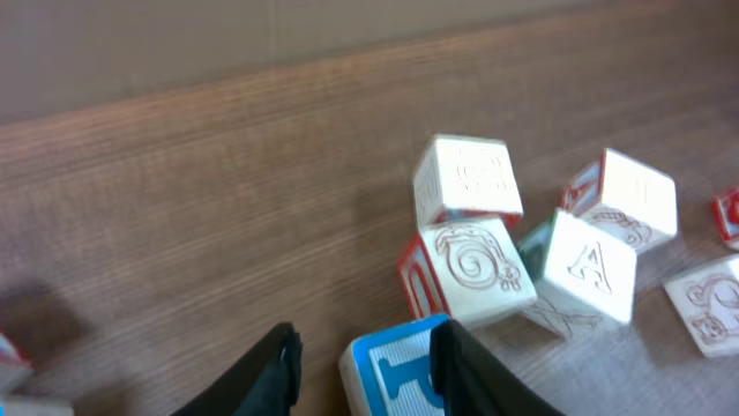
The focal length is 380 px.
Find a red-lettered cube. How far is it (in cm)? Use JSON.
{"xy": [465, 281], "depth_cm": 11.8}
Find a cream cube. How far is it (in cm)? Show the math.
Position in the image: (619, 195)
Edge pixels: (581, 172), (677, 228)
Apparent size = sqrt((677 - 581)**2 + (228 - 172)**2) = 111 px
Actual size ~ 4.3 cm
Depth = focal length * actual size / apparent size = 380 * 4.3 / 111 = 14.7 cm
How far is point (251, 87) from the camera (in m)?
0.19
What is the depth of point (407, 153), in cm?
18.3
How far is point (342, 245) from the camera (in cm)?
15.1
